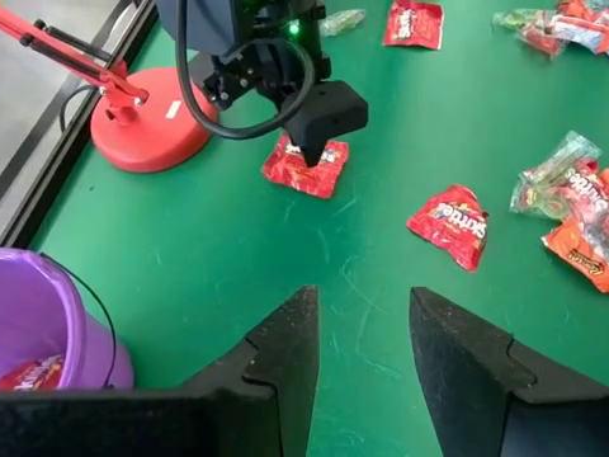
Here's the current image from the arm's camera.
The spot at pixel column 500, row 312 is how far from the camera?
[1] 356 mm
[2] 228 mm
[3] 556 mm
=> [1]
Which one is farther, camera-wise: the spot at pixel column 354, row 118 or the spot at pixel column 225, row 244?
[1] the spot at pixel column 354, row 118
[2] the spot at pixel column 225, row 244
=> [2]
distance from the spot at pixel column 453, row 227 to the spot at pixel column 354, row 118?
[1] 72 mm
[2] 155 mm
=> [2]
